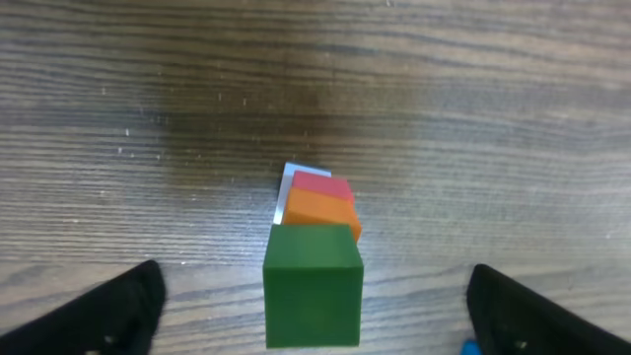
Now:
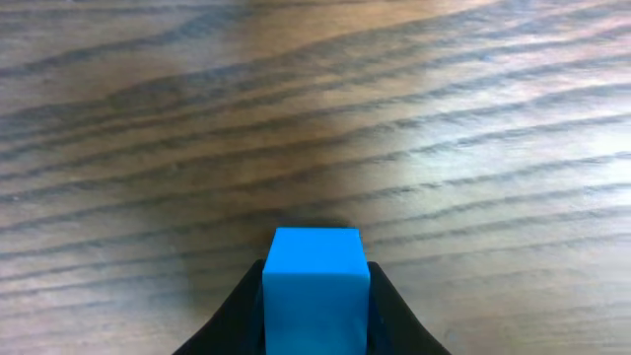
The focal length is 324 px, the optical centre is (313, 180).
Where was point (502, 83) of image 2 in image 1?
[578, 296]
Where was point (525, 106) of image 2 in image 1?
[587, 306]
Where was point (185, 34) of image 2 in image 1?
[450, 271]
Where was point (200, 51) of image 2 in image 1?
[454, 278]
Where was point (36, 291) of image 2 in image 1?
out of view
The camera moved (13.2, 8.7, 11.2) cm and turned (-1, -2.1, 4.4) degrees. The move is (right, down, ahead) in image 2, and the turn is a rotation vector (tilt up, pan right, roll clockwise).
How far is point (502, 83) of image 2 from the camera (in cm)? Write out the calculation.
Match in image 1: (578, 296)
Lens distortion: small
Corrected for the turn = (578, 296) rotated by (1, 2.1, -4.4) degrees = (605, 272)
Disparity in y = 272 - 83 = 189 px
Pixels from centre = 272 - 180 = 92 px
Depth = (focal length * move down - pixels from centre * move ahead) / disparity = (324 * 8.7 - 92 * 11.2) / 189 = (2818.8 - 1030.4) / 189 = 1788.4 / 189 = 9.5 cm
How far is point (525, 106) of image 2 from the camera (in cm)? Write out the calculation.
Match in image 1: (587, 306)
Lens distortion: small
Corrected for the turn = (587, 306) rotated by (1, 2.1, -4.4) degrees = (615, 281)
Disparity in y = 281 - 106 = 175 px
Pixels from centre = 281 - 180 = 101 px
Depth = (focal length * move down - pixels from centre * move ahead) / disparity = (324 * 8.7 - 101 * 11.2) / 175 = (2818.8 - 1131.2) / 175 = 1687.6 / 175 = 9.6 cm
